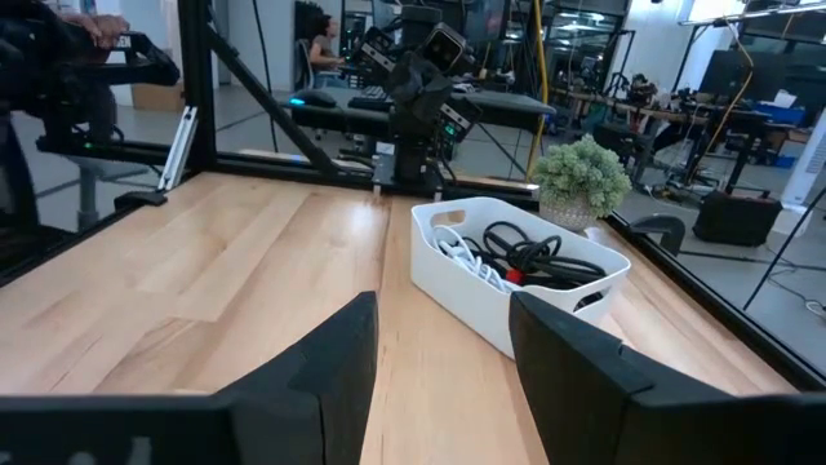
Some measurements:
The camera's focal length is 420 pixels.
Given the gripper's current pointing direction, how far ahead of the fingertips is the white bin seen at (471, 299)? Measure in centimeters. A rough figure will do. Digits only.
24

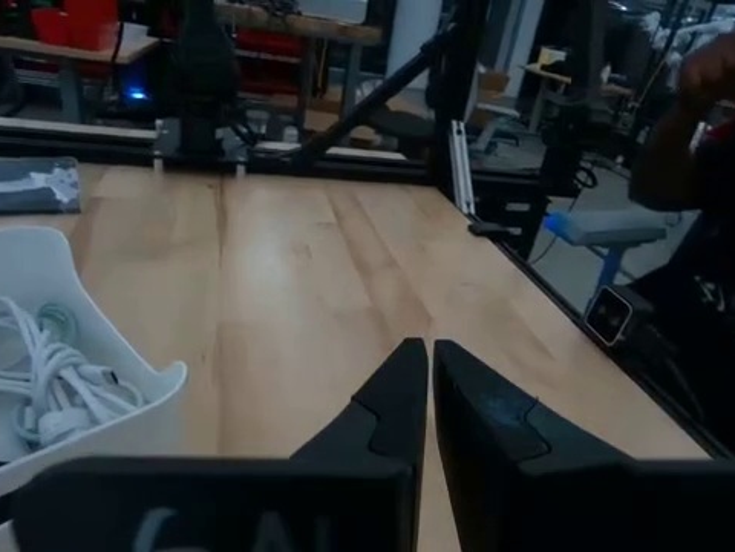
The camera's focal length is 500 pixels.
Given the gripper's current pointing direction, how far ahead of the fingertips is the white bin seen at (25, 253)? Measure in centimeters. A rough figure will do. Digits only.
19

